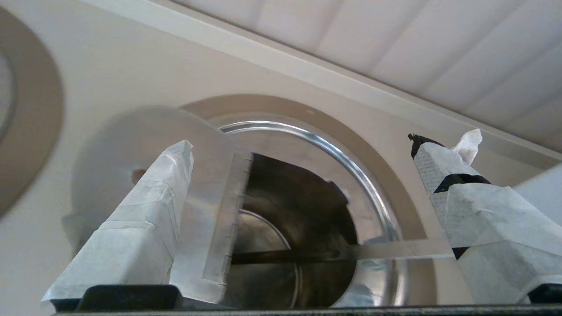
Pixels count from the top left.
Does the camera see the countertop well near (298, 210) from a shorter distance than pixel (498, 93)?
Yes
